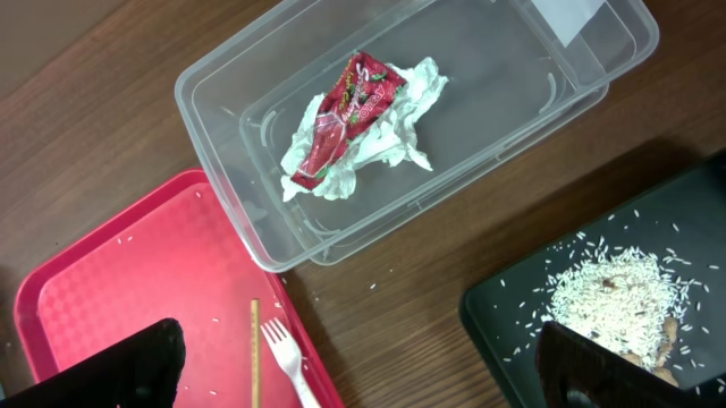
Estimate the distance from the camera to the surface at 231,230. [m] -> 0.384 metres
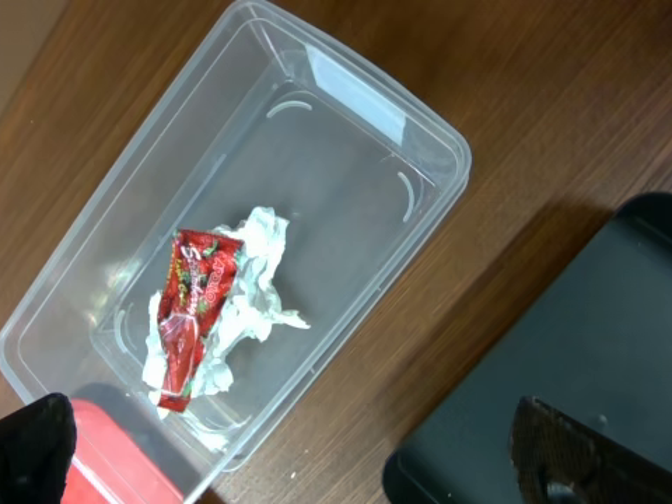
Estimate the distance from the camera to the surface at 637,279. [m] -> 0.332 metres
